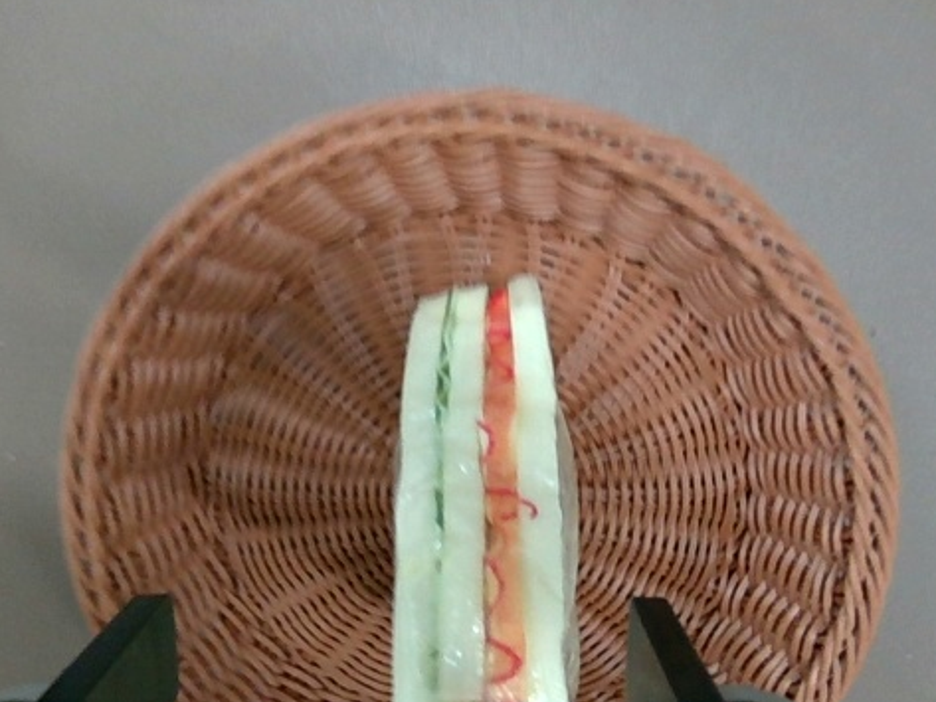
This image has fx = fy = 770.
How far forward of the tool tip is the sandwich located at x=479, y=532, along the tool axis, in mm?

57 mm

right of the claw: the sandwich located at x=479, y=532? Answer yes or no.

yes

